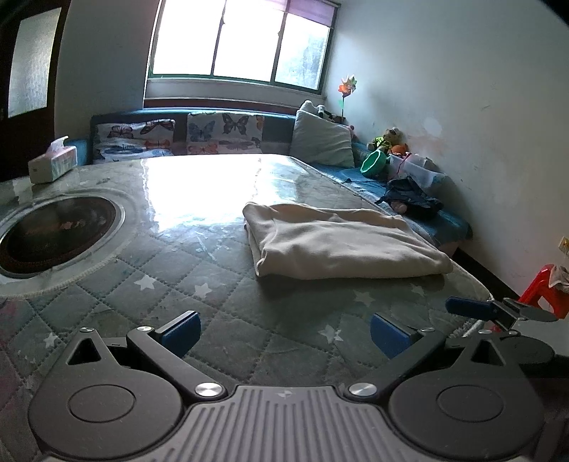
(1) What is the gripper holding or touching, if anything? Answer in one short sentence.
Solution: The gripper is not holding anything.
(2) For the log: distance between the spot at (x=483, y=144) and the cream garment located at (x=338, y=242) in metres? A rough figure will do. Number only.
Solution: 1.9
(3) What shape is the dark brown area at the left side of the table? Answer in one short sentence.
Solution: The dark brown area is round.
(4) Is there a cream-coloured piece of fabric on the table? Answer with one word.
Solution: Yes
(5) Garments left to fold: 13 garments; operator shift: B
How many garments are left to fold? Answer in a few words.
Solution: 13 garments
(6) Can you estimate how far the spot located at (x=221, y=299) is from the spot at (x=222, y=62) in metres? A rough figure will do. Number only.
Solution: 3.0
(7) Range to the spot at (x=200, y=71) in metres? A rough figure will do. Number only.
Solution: 2.2
